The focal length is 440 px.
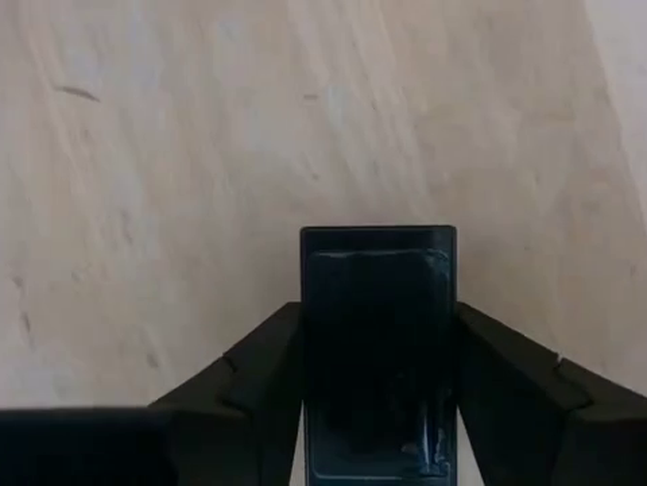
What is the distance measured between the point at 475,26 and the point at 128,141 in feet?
0.30

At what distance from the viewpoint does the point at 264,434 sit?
0.210 ft

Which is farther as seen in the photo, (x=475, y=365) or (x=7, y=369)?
(x=7, y=369)

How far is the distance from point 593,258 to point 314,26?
0.09m

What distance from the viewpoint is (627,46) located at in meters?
0.10

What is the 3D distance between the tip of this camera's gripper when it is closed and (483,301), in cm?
2.8

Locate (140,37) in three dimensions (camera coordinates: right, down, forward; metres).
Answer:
(-0.048, -0.054, 0.115)

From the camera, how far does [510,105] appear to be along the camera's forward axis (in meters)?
0.11

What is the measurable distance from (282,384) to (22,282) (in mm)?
91

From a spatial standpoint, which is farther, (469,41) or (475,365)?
(469,41)

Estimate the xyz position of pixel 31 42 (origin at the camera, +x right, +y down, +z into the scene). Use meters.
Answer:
(-0.078, -0.054, 0.118)

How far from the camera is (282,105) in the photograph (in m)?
0.11

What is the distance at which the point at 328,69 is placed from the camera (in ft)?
0.36

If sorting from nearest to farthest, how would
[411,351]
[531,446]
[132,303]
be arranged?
[531,446], [411,351], [132,303]

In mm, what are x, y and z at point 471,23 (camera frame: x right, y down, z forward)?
(36, -54, 107)

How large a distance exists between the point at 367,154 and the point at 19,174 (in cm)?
9.4

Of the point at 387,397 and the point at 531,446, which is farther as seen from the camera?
the point at 387,397

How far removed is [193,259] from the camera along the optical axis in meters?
0.12

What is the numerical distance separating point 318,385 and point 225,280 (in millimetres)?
39

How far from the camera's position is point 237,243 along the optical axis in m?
0.12

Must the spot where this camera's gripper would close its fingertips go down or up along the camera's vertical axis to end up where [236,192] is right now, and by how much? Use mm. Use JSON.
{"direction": "up", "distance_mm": 33}

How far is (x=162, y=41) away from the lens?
0.12 m

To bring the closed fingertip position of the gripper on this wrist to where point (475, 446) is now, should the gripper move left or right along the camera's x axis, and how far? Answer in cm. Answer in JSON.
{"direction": "right", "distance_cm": 1.7}

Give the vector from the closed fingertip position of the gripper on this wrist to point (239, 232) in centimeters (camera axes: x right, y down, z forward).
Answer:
(-3.5, -2.2, 0.6)

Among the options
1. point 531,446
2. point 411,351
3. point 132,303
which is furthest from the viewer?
point 132,303

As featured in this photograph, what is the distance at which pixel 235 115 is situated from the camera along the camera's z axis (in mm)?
114
